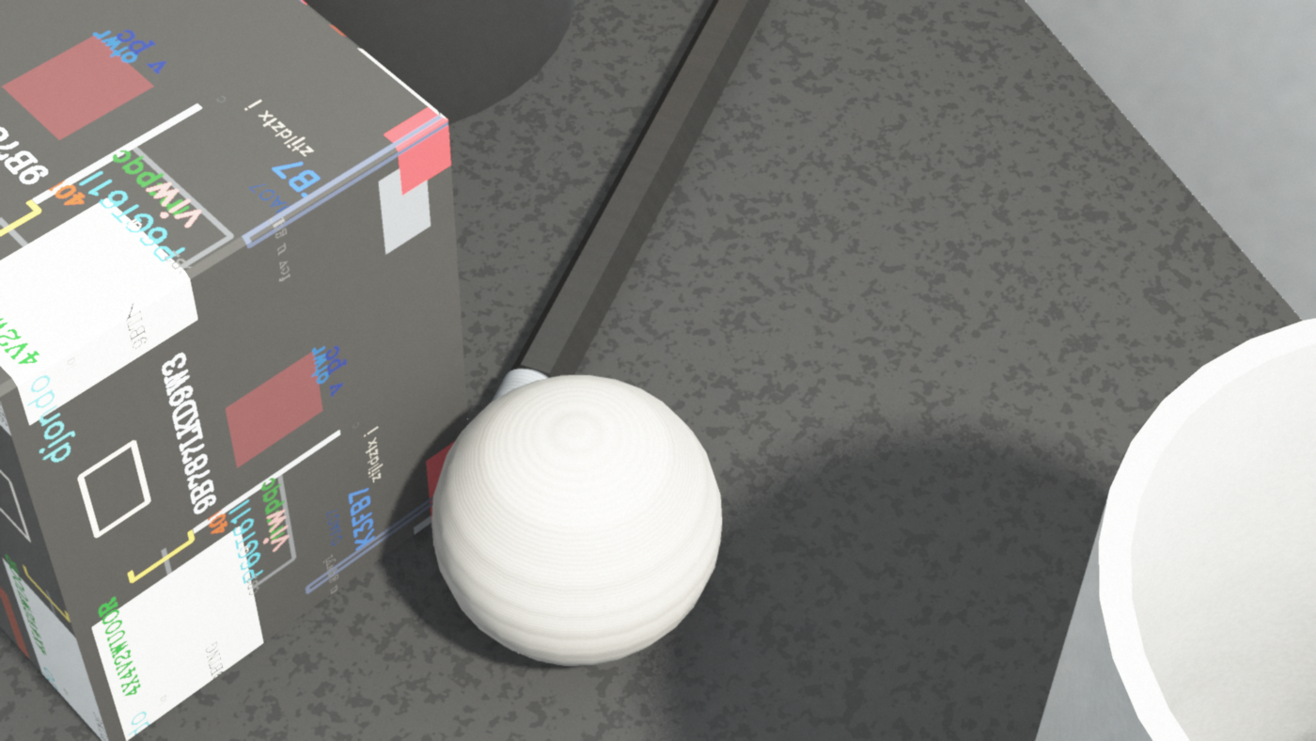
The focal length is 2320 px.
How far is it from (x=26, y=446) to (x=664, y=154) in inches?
5.62

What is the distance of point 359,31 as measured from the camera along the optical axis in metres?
0.373

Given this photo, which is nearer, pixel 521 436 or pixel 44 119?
pixel 44 119

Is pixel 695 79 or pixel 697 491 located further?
pixel 695 79

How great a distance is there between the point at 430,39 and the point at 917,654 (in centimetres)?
12.9

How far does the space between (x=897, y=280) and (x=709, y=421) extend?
0.042 m

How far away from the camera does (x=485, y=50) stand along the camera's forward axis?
38.7 cm

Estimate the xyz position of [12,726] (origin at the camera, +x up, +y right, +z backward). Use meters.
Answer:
(-0.049, -0.089, -0.320)

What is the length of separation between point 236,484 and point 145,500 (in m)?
0.015

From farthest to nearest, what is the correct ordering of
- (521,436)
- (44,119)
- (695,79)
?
(695,79)
(521,436)
(44,119)

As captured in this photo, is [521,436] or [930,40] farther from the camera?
[930,40]

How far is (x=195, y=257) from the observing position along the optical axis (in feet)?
0.882

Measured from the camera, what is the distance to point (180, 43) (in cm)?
29.1

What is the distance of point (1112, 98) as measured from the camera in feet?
1.318

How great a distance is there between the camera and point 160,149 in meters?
0.280

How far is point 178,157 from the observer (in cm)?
27.9

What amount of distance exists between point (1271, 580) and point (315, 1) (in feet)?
0.583

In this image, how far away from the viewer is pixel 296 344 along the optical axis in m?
0.291

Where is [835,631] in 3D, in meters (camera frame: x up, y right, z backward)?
(-0.037, 0.025, -0.333)

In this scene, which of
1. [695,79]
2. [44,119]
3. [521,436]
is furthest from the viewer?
[695,79]

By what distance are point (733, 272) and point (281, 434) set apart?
100 millimetres

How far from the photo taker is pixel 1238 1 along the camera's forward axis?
358 millimetres

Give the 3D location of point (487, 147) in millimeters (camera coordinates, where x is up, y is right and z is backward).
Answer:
(38, -29, -392)
